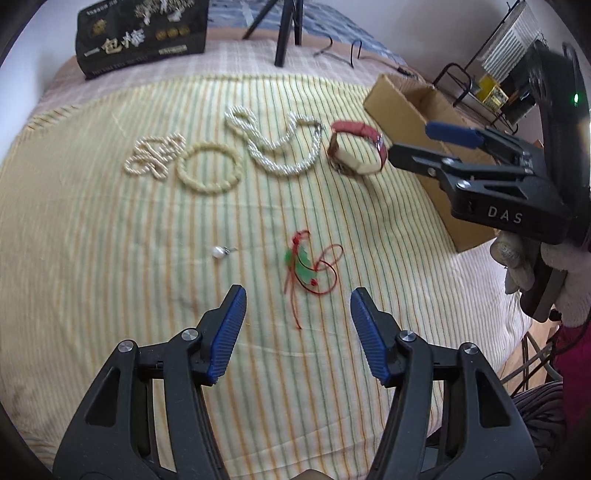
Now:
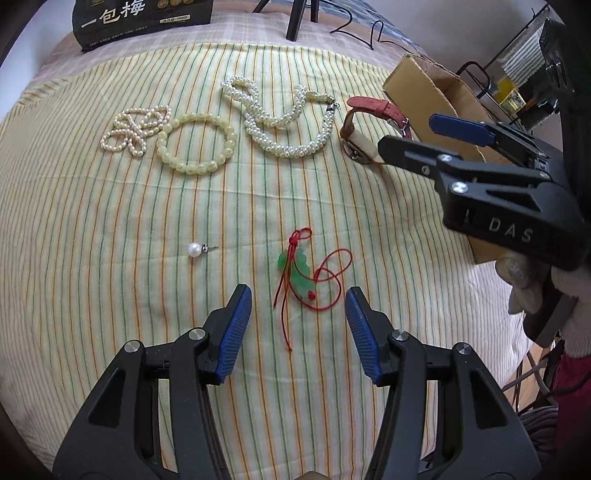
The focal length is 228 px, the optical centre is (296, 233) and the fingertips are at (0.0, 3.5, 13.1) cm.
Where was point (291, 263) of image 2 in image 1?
[296, 258]
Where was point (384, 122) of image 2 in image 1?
[363, 140]
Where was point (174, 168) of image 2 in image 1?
[195, 188]
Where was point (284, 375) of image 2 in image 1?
[297, 350]
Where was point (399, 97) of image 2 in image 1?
[378, 113]
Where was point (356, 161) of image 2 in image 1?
[342, 174]
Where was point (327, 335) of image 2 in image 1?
[329, 315]
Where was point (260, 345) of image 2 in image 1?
[275, 325]
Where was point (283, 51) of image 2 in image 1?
[273, 80]
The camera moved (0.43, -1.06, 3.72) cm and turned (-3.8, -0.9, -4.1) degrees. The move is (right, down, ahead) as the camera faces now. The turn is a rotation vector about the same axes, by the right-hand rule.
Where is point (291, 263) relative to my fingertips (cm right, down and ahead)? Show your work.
In image 1: (296, 258)
Lens distortion: small
With the camera's turn undone = (296, 258) rotated by (3.8, 0.9, 4.1) degrees = (298, 243)
Shift in y = 243 - 263 = -20 px
Pixels from centre = 243 - 233 = 10 px
Depth = (focal length * move down - pixels from centre * move ahead) / shift = (228 * (-1.06) - 10 * 3.72) / (-20) = (-241.68 - 37.2) / (-20) = -278.88 / (-20) = 13.9 cm
Right of the camera = (x - centre x) * depth / focal length = (291 - 296) * 13.9 / 228 = -0.3 cm
Down from the camera = (y - centre y) * depth / focal length = (263 - 233) * 13.9 / 228 = 1.8 cm
From the fingertips = (right, down, depth) - fingertips = (-0.3, 1.8, 13.9) - (0.0, 3.5, 13.1) = (-0.3, -1.7, 0.8) cm
Between the fingers? maybe
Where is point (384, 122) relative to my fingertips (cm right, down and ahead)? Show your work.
In image 1: (363, 140)
Lens distortion: too large to triangulate
Estimated depth ~ 21.1 cm
Right of the camera ~ 9.4 cm
Down from the camera ~ -11.9 cm
From the fingertips = (right, down, depth) - fingertips = (9.4, -11.9, 21.1) - (0.0, 3.5, 13.1) = (9.4, -15.4, 8.0) cm
Between the fingers? no
